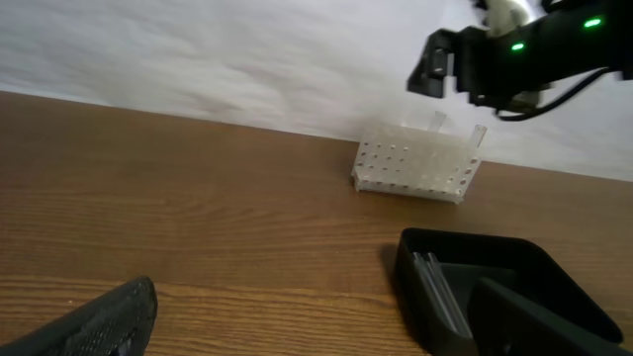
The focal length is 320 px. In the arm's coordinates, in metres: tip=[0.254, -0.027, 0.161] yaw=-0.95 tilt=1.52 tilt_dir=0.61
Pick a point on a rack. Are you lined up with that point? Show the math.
Rack: at (415, 165)
Spot straight below the gripper: below the image
Error right in the image ≈ 0.175 m
Error up in the image ≈ 0.370 m
Image right, in the arm's axes = (cos(yaw), sin(yaw)) = (cos(-0.95), sin(-0.95)) = (0.582, -0.813)
Image up, in the arm's axes = (-sin(yaw), cos(yaw)) = (0.813, 0.582)
Move = error right × image right + error up × image up = 0.175 × (0.582, -0.813) + 0.370 × (0.813, 0.582) = (0.403, 0.073) m
Goal = tip + move = (0.254, -0.027) + (0.403, 0.073) = (0.657, 0.046) m
Length of the move = √(0.403² + 0.073²) = 0.410 m
Lined up (within 0.02 m)? 0.410 ≥ 0.02, so no
